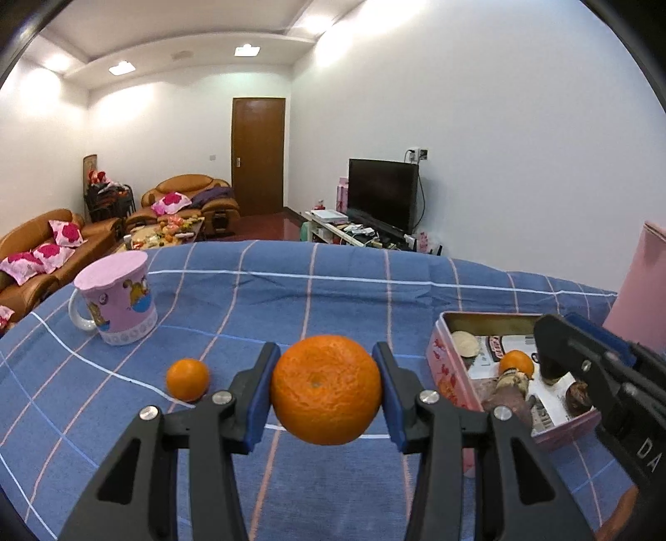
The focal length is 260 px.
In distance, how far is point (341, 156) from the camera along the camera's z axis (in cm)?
236.8

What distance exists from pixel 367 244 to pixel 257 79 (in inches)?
148.10

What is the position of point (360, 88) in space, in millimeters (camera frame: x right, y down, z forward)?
(319, -1812, 1819)

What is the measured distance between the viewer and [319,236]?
223.8 cm

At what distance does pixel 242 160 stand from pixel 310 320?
4.17 meters

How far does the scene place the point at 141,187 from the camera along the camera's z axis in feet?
9.93

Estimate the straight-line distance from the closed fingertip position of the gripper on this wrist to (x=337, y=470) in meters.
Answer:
0.09

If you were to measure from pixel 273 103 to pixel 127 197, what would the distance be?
9.084ft

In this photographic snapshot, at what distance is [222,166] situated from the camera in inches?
139.21

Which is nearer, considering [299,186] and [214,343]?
[214,343]

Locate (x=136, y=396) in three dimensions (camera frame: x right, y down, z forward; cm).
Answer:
(-16.4, 9.7, 16.0)

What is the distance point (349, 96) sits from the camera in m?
2.01

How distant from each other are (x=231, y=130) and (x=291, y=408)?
437.8 centimetres

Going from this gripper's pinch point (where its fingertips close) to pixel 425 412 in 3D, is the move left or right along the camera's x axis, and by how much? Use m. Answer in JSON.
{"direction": "right", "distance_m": 0.033}

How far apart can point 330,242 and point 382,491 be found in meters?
2.00

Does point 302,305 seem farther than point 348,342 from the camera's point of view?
Yes

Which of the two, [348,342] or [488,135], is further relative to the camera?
[488,135]

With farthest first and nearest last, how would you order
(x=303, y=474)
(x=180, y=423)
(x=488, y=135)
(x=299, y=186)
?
(x=299, y=186) → (x=488, y=135) → (x=303, y=474) → (x=180, y=423)

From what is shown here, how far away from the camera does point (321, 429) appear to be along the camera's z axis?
0.08 meters

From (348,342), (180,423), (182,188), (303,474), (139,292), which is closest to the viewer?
(180,423)

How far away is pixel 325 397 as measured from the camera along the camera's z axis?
0.08 meters

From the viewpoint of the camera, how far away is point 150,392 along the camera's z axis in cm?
16.9

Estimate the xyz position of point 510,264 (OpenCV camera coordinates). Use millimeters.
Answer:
(913, -98, 1018)

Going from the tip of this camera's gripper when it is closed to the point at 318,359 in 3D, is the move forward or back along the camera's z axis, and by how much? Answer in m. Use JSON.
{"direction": "back", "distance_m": 0.037}

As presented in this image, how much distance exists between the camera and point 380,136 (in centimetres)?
176.4

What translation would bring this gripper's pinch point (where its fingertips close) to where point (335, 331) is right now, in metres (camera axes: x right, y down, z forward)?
(0.011, 0.014, 0.135)
